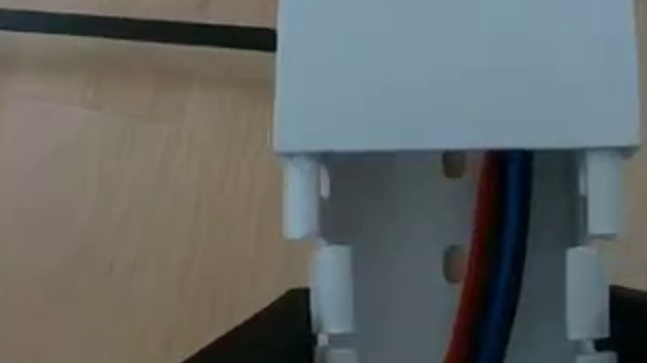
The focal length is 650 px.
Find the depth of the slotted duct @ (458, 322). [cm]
9.1cm
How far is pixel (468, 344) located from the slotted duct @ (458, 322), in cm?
0.3cm
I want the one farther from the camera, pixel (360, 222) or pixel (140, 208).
pixel (140, 208)
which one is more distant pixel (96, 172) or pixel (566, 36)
pixel (96, 172)
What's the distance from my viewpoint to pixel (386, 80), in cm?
8.2cm
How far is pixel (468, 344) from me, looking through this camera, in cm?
9.0cm
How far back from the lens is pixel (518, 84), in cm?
8.0cm
